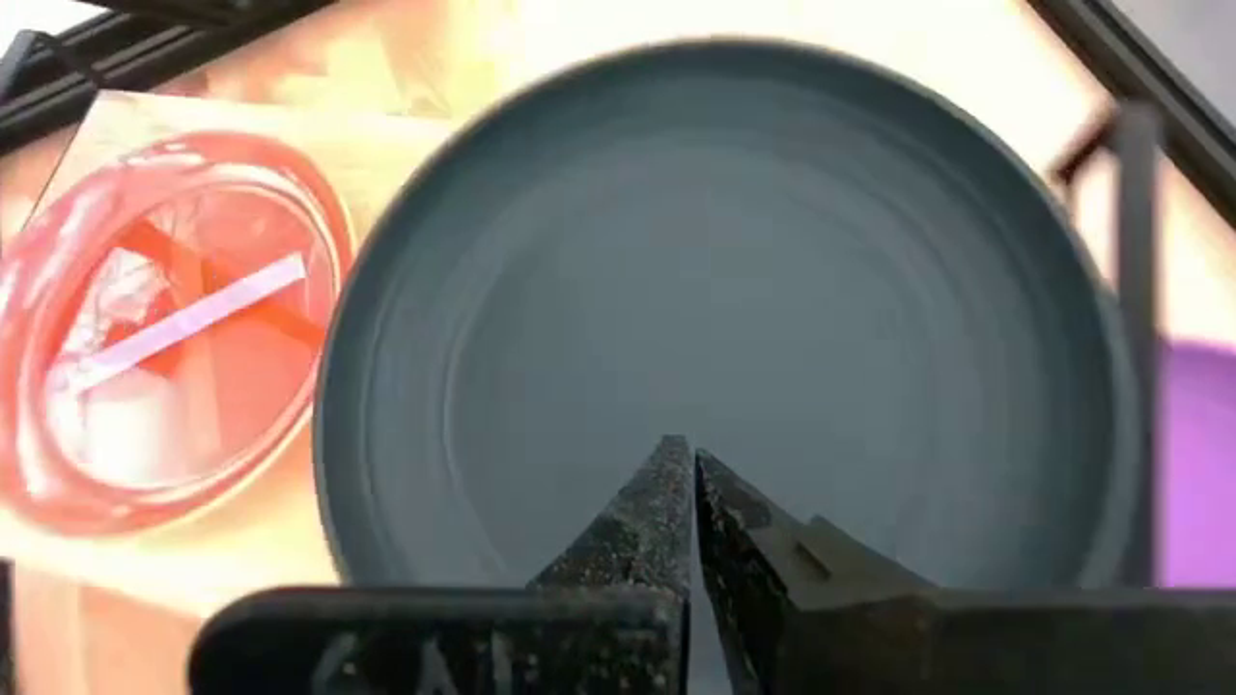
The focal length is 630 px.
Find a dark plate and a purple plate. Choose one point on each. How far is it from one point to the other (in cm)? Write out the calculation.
Dark plate: pixel (727, 250), depth: about 16.8 cm
Purple plate: pixel (1200, 387), depth: about 28.9 cm
Offset across the image: about 24.7 cm
Depth offset = 28.9 - 16.8 = 12.1 cm
Straight-line distance = sqrt(offset across the image^2 + depth offset^2) = sqrt(24.7^2 + 12.1^2) = 27.5 cm
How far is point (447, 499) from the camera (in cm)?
16.8
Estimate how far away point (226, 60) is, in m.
0.48
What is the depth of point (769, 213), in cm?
16.8
